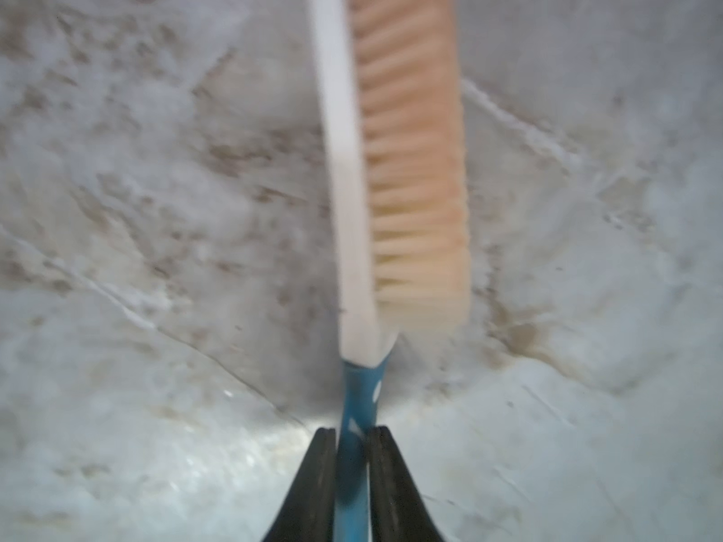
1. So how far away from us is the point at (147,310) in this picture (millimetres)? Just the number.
95
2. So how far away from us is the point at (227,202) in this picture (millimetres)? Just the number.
95
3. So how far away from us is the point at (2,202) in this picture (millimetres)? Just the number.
85
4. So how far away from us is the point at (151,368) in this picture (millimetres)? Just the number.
97
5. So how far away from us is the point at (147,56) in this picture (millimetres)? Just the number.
86
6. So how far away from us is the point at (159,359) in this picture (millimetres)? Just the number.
97
